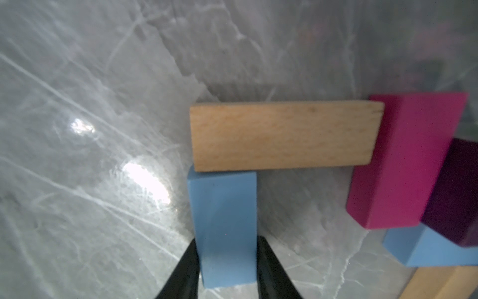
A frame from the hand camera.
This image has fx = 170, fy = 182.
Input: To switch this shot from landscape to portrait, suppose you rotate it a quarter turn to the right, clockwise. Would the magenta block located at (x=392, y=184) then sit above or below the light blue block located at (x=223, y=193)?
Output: below
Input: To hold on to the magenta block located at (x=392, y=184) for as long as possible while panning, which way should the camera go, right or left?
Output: right
